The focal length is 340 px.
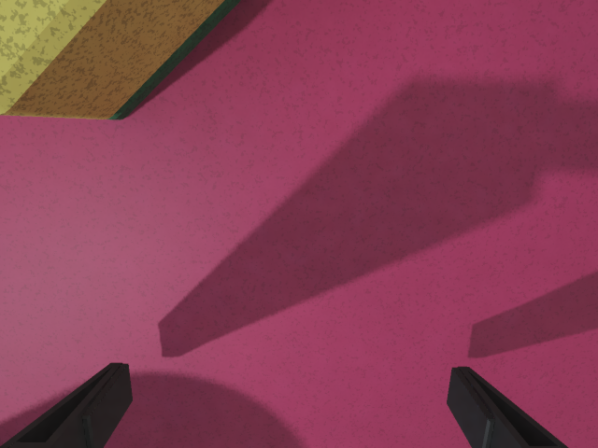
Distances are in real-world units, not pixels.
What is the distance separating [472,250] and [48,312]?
0.408ft

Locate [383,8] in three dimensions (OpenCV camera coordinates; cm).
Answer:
(2.0, -5.0, 7.9)

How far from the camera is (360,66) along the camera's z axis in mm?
82

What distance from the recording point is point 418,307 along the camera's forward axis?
10.1cm

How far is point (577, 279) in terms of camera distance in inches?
3.91

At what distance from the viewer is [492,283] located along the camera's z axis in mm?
99

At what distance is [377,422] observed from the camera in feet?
0.369

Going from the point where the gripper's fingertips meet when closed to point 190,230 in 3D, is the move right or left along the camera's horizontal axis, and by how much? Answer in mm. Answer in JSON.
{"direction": "left", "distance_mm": 28}

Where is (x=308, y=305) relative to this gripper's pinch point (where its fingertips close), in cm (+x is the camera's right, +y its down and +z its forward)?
(0.5, -2.0, 0.7)

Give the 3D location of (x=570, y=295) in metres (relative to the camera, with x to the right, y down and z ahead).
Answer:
(0.081, 0.021, 0.101)

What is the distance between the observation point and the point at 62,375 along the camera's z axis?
0.105 metres

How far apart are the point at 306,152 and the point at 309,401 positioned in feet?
0.260

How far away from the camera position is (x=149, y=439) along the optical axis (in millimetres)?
113

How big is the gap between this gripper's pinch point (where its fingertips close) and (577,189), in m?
0.094

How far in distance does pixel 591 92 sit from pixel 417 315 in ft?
0.241

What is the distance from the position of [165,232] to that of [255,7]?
61mm

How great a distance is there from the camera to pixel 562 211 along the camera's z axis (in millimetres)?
94

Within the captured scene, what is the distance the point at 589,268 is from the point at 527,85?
0.186ft

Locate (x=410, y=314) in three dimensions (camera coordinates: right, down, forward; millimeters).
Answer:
(34, 27, 101)

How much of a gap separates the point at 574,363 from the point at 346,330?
2.93 inches

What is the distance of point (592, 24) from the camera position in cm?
8.1
